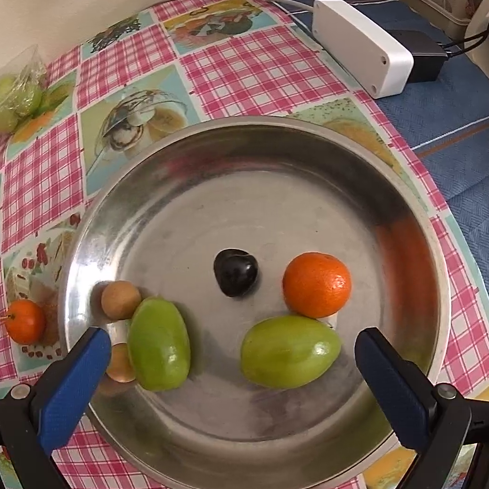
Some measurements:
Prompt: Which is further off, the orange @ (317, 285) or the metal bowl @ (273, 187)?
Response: My answer is the metal bowl.

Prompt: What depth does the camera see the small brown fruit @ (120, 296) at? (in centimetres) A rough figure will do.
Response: It's about 17 cm away.

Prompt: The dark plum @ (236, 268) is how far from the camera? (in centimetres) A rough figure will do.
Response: About 16 cm.

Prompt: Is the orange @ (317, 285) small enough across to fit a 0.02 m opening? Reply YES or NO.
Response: NO

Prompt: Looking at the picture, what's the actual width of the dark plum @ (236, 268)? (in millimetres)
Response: 25 mm, roughly.

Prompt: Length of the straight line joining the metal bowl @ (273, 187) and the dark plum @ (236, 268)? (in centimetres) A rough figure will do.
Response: Close to 7 cm.

